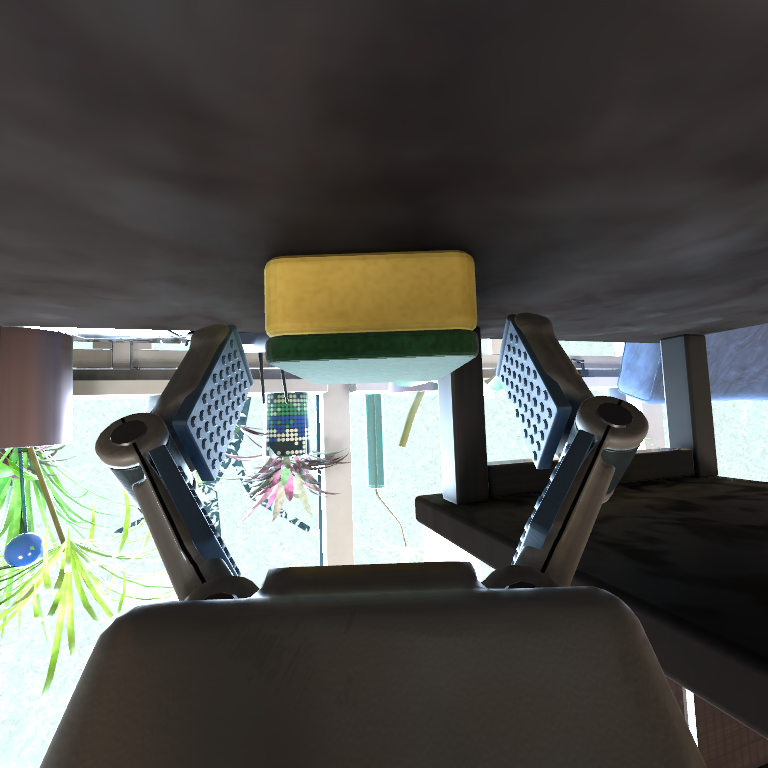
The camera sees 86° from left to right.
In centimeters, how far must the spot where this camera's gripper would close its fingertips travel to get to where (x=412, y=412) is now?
93.2

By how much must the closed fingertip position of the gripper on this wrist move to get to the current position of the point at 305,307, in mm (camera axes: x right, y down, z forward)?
(-19, -13, -18)

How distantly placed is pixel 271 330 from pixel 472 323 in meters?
0.059

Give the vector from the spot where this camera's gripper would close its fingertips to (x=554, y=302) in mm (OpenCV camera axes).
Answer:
(82, -28, 51)

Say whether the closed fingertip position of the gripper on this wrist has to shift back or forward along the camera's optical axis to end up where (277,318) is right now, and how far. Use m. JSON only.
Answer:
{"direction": "back", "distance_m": 0.018}

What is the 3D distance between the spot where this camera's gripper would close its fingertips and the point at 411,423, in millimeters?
932

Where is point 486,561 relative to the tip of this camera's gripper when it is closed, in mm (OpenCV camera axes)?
(47, 85, 38)

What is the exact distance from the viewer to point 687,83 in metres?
0.062

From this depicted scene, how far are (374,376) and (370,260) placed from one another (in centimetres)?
6.4

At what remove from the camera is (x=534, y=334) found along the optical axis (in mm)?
120

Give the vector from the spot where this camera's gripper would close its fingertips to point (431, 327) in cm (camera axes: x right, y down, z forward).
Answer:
(1.7, -0.7, -1.7)

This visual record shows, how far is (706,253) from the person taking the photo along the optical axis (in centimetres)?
13.2

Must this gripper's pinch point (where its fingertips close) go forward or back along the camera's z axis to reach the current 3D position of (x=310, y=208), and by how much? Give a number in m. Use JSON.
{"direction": "back", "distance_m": 0.041}

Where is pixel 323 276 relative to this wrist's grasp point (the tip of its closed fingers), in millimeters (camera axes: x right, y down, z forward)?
(-14, -22, -17)

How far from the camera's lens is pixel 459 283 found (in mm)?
119

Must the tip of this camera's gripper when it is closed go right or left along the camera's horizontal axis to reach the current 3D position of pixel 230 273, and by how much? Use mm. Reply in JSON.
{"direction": "left", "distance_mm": 47}

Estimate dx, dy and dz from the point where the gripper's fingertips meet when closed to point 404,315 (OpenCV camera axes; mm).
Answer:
(9, -10, -18)

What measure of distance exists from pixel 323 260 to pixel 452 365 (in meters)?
0.056

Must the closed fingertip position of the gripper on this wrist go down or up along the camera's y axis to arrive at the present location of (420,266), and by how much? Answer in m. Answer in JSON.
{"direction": "up", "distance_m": 0.025}

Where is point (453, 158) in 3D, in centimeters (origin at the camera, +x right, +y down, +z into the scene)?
(1.3, -4.3, 7.8)
